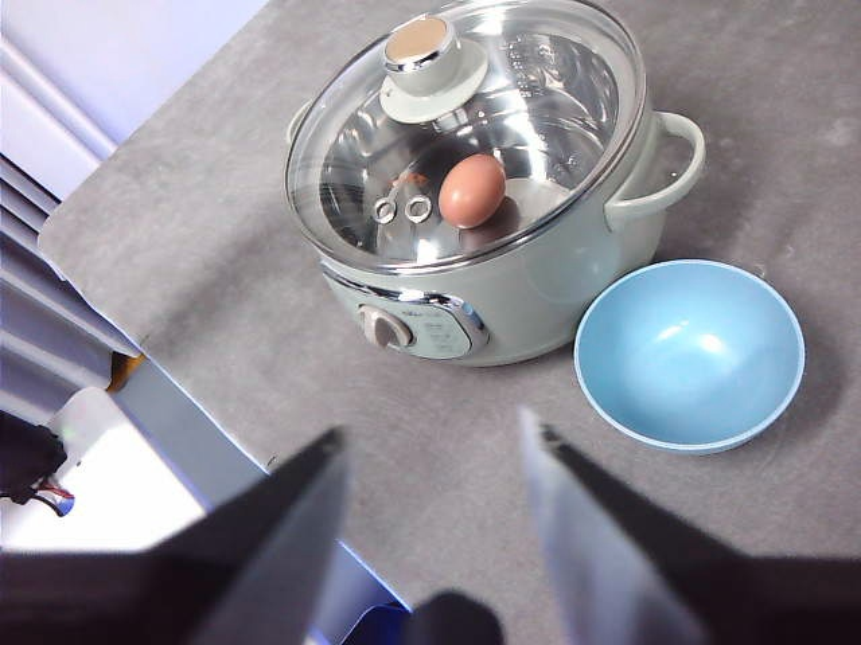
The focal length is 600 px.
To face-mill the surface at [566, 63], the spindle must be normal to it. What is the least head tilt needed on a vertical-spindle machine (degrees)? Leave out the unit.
63

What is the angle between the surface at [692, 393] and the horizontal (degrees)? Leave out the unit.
4

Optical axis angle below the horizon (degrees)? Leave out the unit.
52

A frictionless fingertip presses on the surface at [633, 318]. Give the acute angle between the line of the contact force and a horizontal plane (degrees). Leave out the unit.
29

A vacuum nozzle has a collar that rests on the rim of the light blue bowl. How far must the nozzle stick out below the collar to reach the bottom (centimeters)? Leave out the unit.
4.8

